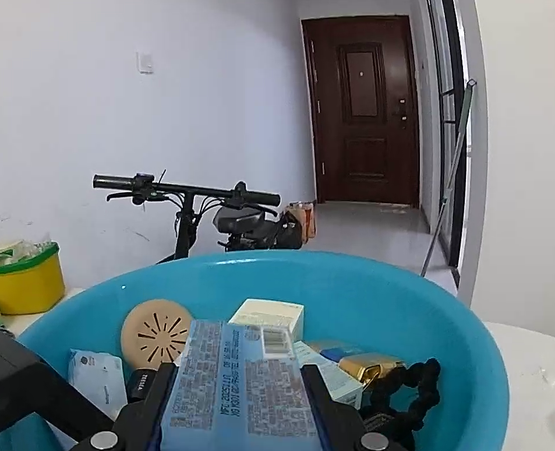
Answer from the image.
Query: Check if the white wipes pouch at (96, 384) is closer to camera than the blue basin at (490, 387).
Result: No
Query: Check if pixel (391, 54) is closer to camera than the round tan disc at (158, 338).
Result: No
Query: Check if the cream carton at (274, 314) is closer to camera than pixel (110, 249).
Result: Yes
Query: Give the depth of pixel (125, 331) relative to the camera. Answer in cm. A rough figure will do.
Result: Around 30 centimetres
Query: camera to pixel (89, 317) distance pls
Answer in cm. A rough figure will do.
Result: Around 28 centimetres
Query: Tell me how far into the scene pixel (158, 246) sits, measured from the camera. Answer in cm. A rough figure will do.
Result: Around 138 centimetres
